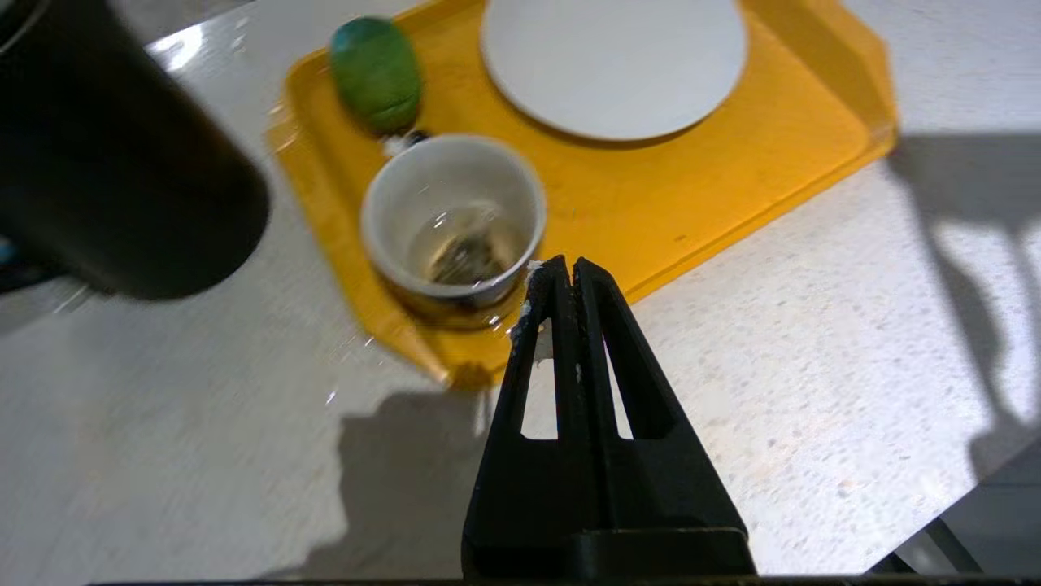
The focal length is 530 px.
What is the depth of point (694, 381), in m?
0.337
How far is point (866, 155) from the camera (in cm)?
39.4
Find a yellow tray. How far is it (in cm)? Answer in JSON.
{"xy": [659, 200], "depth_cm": 38.3}
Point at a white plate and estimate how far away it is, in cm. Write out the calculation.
Position in the image: (616, 67)
Endpoints: (488, 69), (741, 69)
Span in pixels = 741 − 488 = 253 px
Actual span ≈ 20.0 cm
Depth = focal length × actual span ÷ span in pixels = 530 × 20.0 ÷ 253 = 41.9 cm
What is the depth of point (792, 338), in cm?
34.7
